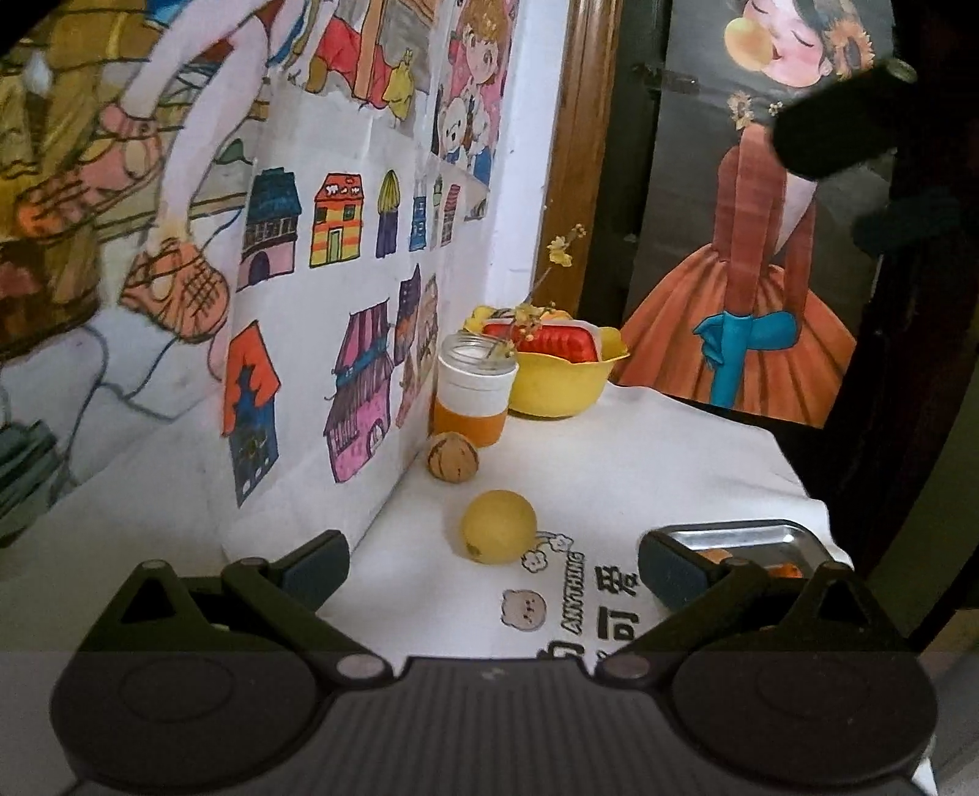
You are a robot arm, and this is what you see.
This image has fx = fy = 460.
(1) How far does the white printed tablecloth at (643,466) lie from the point of view of this shot?
Solution: 50.7 centimeters
(2) Can the hand, opened 10 centimeters, get around the small round yellow fruit? Yes or no?
Solution: yes
(3) How wide must the gripper open to fit around the brown ridged walnut?
Solution: 5.0 centimeters
(4) Depth comparison between the shiny metal tray and the yellow scalloped plastic bowl: which is farther?
Solution: the yellow scalloped plastic bowl
